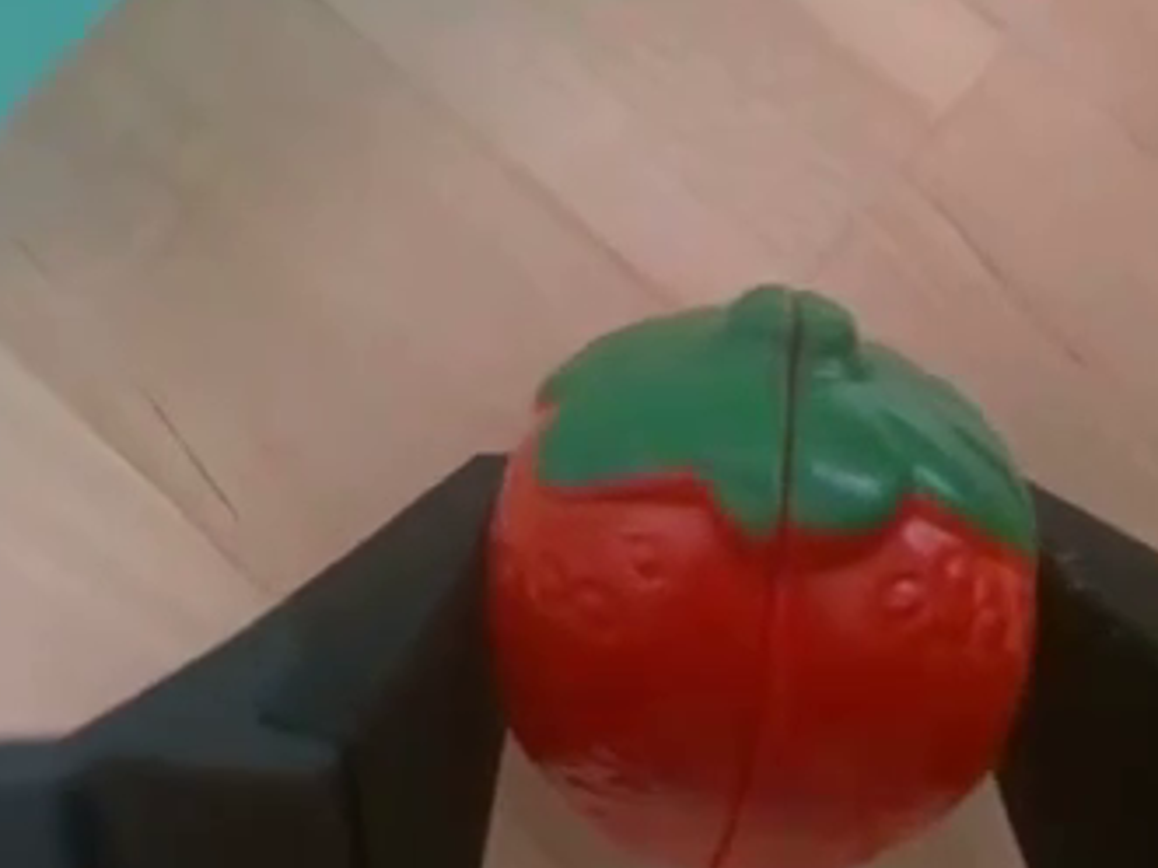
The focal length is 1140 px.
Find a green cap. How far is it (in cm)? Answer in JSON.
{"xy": [708, 414], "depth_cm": 8.1}
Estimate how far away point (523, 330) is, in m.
0.119
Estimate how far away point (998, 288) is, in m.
0.121
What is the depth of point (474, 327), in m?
0.119
